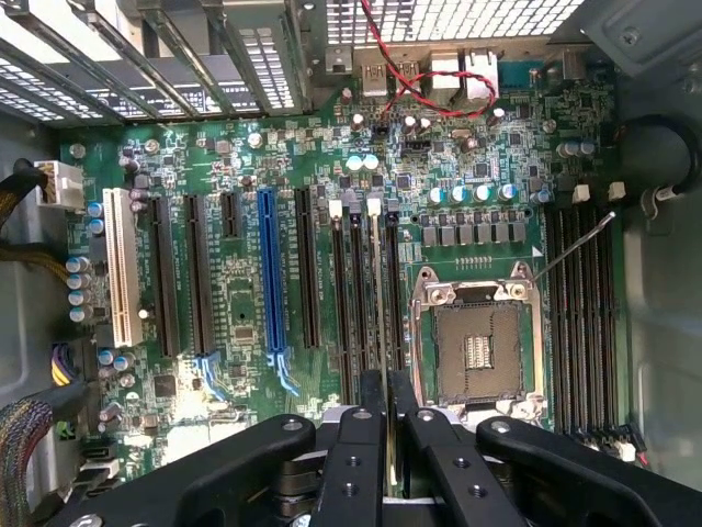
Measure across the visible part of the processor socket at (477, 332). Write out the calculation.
True size ~ 7.8 cm
Endpoints: (410, 336), (541, 330)
Apparent size = sqrt((541 - 410)**2 + (336 - 330)**2) = 131 px
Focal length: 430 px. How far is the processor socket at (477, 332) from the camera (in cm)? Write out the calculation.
Distance from the camera = focal length * true size / apparent size = 430 * 7.8 / 131 = 25.6 cm
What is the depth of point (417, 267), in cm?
25.1
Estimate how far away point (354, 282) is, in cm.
24.9
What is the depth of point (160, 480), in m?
0.082
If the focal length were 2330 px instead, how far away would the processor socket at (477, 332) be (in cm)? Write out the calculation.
Distance from the camera = focal length * true size / apparent size = 2330 * 7.8 / 131 = 138.7 cm
